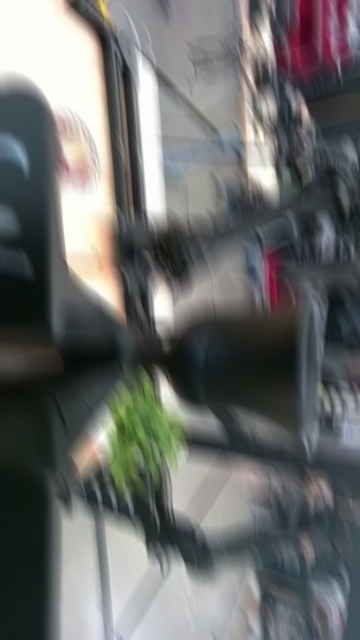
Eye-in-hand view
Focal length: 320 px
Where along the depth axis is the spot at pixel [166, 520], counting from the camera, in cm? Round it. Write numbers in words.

seventy centimetres

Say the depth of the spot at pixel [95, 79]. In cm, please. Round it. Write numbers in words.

fifty-four centimetres

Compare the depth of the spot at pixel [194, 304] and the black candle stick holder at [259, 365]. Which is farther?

the spot at pixel [194, 304]

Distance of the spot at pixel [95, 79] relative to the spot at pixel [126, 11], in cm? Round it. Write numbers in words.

two hundred twelve centimetres

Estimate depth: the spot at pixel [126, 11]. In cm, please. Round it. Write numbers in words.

two hundred centimetres

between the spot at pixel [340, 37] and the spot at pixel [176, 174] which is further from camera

the spot at pixel [340, 37]

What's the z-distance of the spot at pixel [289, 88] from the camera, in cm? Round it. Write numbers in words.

one hundred eighty-three centimetres

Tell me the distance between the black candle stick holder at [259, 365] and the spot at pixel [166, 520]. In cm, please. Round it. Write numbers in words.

seventy-five centimetres

